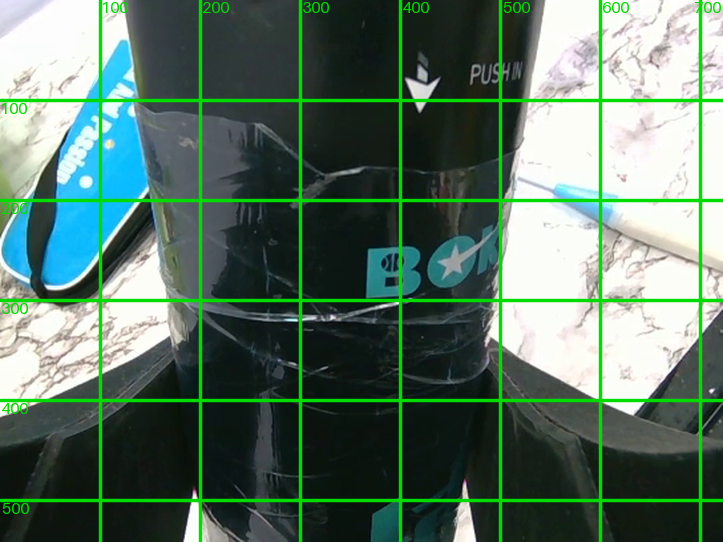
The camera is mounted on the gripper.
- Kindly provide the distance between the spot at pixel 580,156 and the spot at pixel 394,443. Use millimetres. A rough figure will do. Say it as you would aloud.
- three hundred eighty-two millimetres
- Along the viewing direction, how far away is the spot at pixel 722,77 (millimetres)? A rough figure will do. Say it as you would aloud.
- four hundred nineteen millimetres
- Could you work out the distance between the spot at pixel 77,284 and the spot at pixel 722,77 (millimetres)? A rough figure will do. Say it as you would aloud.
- five hundred forty-six millimetres
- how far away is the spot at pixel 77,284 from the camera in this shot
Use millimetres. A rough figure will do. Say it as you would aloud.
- four hundred nine millimetres
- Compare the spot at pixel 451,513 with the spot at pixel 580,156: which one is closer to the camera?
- the spot at pixel 451,513
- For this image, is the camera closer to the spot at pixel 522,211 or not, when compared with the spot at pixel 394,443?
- no
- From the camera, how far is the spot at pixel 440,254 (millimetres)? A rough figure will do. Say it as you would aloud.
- seventy-five millimetres
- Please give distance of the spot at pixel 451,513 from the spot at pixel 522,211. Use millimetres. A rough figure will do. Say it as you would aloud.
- three hundred eighteen millimetres
